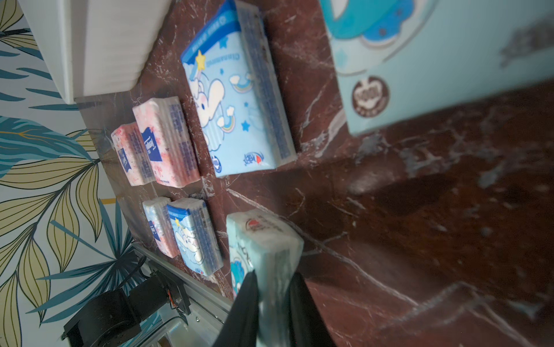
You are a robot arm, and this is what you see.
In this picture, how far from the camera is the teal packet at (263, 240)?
9.1 centimetres.

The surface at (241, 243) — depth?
Estimated at 10.5 centimetres.

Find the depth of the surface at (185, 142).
I'd say 18.3 centimetres.

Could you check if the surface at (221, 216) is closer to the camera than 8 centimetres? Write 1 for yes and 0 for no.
0

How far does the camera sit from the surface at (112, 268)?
Around 61.2 centimetres.

